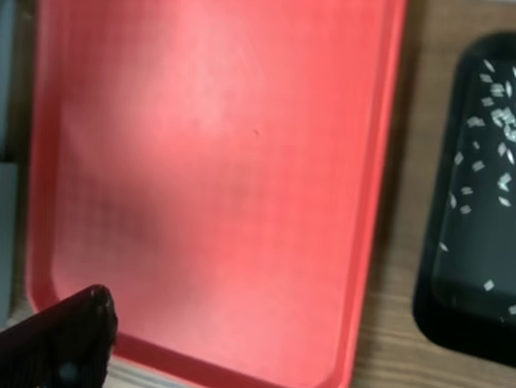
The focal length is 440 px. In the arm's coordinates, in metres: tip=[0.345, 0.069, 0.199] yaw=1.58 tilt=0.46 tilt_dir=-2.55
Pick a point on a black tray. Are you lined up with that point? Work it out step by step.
Black tray: pixel (497, 253)
Spot straight below the gripper: (403, 186)
Error right in the image ≈ 0.061 m
Error up in the image ≈ -0.041 m
Image right, in the arm's axes = (cos(yaw), sin(yaw)) = (cos(1.58), sin(1.58)) = (-0.009, 1.000)
Image up, in the arm's axes = (-sin(yaw), cos(yaw)) = (-1.000, -0.009)
Move = error right · image right + error up · image up = 0.061 · (-0.009, 1.000) + (-0.041) · (-1.000, -0.009) = (0.040, 0.061) m
Goal = tip + move = (0.345, 0.069) + (0.040, 0.061) = (0.385, 0.130) m
Distance to move = √(0.040² + 0.061²) = 0.073 m
Lined up (within 0.02 m)? 0.073 ≥ 0.02, so no
